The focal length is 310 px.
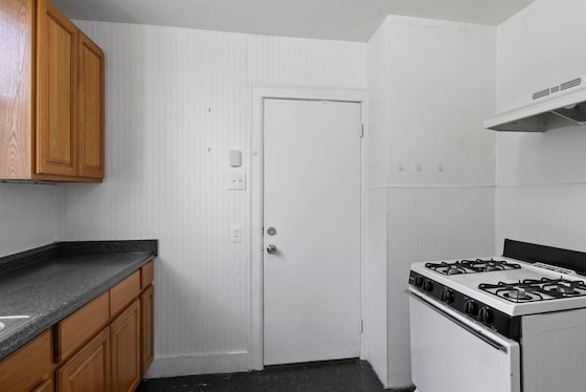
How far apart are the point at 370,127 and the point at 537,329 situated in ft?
5.39

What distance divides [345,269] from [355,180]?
0.70 metres

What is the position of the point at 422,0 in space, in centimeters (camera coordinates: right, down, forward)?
(81, -121, 187)

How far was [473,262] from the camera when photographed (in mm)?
1752

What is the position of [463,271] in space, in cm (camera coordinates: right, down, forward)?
(88, 39, 157)

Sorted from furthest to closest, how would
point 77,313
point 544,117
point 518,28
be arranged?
point 518,28, point 544,117, point 77,313

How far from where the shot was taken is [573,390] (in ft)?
3.63

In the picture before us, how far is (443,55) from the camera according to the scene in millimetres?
2093

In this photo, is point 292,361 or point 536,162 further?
point 292,361

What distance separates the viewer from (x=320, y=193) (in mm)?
2411

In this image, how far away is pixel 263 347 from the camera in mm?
2374

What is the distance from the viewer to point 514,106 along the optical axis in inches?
57.3

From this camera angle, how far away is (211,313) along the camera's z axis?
7.68ft

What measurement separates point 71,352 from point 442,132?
2328mm

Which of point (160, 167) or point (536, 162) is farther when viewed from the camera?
point (160, 167)

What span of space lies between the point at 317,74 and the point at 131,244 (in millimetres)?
1841

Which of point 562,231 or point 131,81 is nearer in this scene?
point 562,231

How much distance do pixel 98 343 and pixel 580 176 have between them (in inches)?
100

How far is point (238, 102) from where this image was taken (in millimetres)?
2334

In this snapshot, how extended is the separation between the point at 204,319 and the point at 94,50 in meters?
1.95

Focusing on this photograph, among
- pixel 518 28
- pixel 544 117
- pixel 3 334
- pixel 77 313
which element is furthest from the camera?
pixel 518 28

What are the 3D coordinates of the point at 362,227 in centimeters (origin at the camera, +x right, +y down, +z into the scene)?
(56, 25, 244)

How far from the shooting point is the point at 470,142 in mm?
2129
